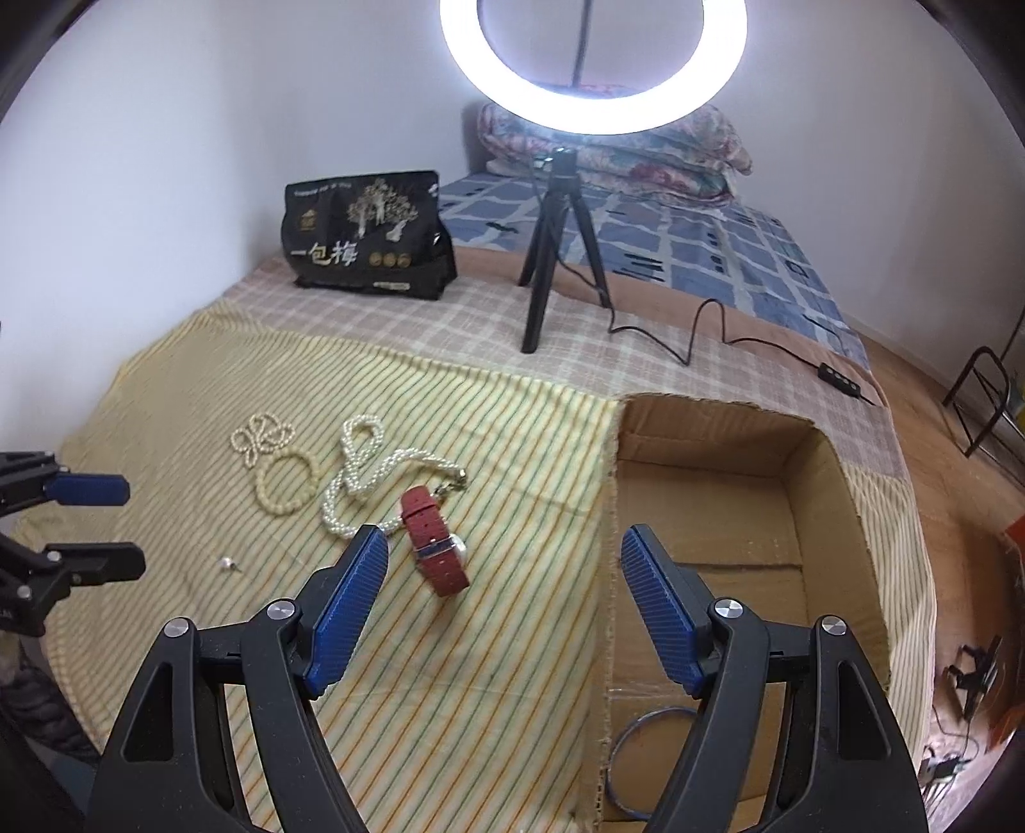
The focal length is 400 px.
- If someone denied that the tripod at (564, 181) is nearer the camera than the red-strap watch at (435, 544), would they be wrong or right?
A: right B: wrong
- A
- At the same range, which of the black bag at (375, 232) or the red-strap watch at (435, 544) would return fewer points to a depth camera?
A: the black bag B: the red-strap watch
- B
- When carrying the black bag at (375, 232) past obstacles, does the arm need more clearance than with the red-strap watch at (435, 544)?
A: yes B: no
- A
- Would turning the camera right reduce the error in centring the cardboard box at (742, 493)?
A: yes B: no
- A
